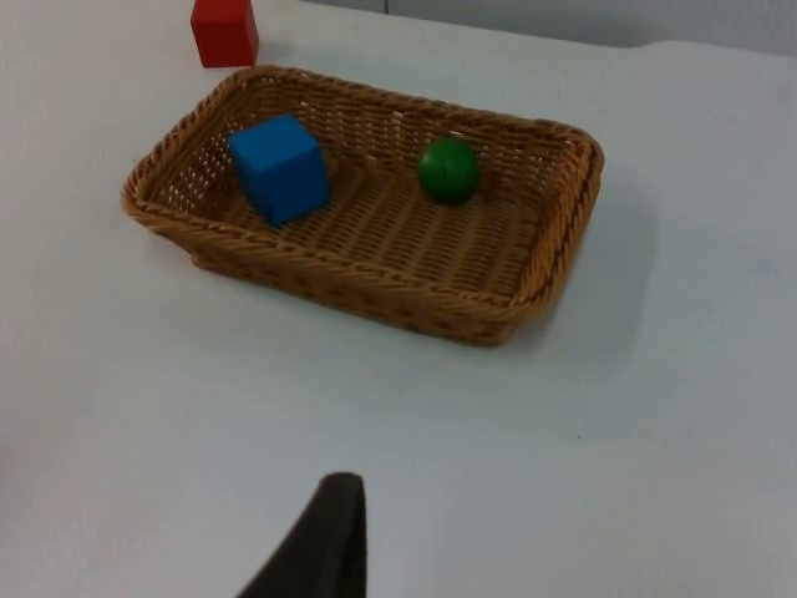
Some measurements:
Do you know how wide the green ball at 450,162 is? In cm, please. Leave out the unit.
4.2
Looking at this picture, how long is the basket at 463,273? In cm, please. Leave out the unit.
29.3
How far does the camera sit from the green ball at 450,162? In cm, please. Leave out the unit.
53.0
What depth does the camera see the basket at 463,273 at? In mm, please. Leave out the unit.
505
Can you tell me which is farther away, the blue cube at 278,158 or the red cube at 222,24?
red cube
